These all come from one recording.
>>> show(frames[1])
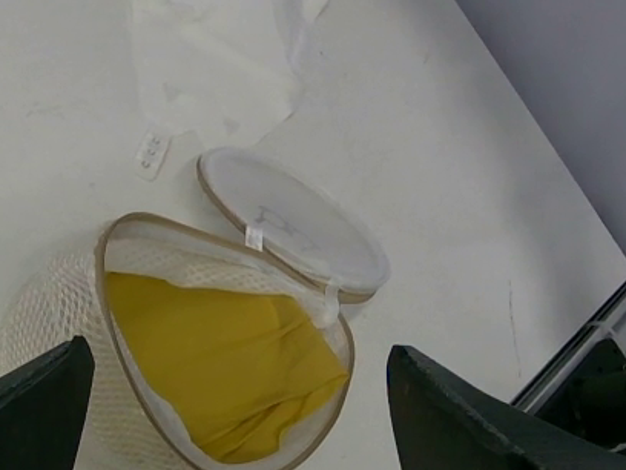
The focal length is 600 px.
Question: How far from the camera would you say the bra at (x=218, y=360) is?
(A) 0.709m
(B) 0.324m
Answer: B

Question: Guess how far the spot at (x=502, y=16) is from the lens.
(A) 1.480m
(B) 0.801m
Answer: B

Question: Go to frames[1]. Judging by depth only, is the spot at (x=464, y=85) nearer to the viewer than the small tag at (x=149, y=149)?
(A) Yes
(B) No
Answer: B

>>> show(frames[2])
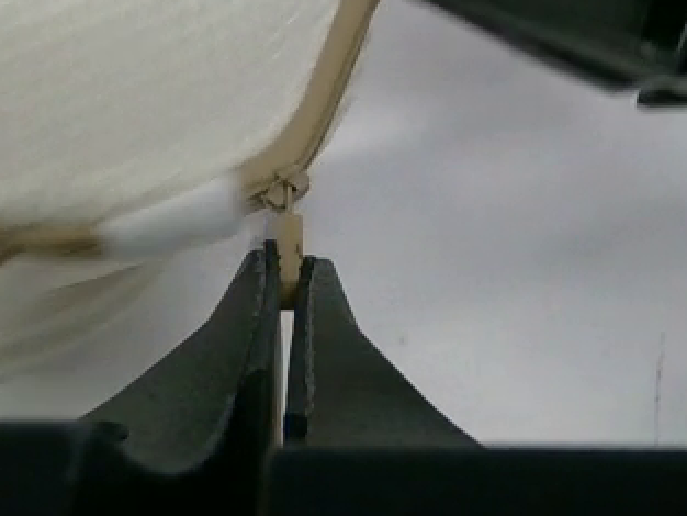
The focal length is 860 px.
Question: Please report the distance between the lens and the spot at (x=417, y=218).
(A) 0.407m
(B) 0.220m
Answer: A

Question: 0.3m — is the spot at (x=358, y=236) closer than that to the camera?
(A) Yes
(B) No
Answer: B

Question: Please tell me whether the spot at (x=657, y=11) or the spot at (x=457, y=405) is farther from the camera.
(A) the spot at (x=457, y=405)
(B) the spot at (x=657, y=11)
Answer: A

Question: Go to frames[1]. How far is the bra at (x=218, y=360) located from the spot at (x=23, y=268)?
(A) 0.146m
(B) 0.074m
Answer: A

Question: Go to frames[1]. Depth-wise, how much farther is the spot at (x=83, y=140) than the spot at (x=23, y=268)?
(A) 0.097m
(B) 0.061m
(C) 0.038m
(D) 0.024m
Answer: B

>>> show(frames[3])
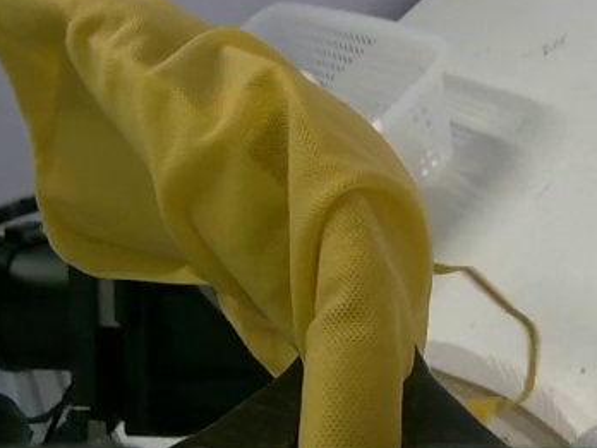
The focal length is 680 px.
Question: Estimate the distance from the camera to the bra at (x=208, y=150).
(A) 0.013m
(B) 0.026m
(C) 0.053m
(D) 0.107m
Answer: D

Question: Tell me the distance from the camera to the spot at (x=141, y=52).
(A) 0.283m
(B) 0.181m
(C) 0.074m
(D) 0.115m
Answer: D

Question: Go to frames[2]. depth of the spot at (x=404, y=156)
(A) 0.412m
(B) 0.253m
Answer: A

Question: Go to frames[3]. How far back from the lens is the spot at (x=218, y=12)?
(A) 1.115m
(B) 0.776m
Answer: B

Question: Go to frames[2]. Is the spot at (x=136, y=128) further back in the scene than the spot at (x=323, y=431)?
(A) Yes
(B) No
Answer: A

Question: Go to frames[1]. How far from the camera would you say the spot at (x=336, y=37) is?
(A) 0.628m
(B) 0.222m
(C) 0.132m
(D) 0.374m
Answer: A

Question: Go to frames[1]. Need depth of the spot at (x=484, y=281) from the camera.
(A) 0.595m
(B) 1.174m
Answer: A

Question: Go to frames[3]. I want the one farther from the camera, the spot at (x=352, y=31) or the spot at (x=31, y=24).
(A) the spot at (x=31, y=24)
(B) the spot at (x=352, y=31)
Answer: B

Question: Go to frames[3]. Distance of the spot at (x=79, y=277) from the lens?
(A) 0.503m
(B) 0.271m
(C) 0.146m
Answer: B

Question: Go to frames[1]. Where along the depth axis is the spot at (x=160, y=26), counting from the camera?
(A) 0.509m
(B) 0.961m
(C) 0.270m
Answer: A

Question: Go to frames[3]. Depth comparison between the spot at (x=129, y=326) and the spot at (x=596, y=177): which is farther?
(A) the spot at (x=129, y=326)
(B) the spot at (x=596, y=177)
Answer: B

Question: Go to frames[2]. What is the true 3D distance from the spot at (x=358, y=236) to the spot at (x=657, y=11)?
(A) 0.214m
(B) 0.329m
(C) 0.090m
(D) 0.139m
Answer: A

